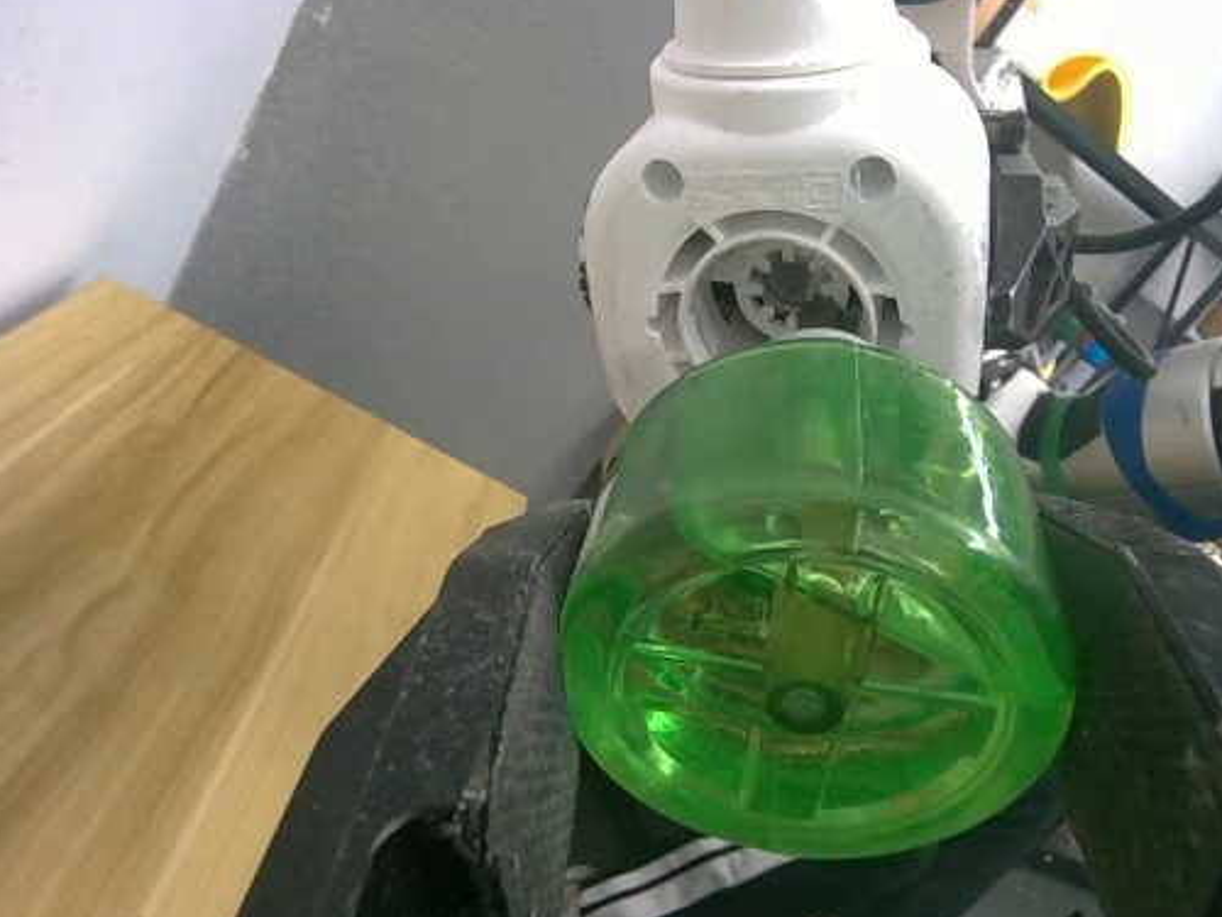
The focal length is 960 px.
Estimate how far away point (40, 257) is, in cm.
54.5
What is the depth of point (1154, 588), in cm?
7.3
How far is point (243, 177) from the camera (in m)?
0.765
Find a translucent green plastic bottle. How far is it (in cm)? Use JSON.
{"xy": [817, 654], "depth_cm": 8.3}
